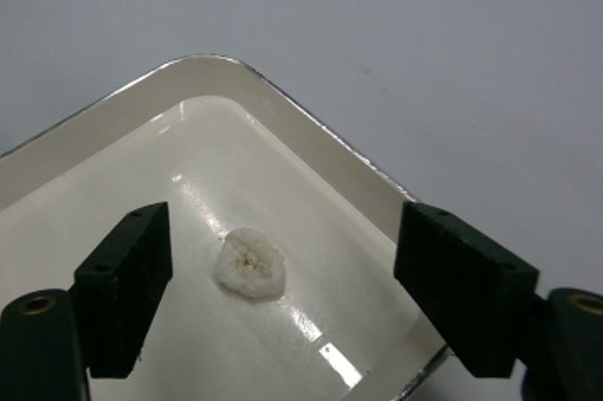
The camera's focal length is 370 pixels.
object width the white puff at (251, 262) - 1.0 in.
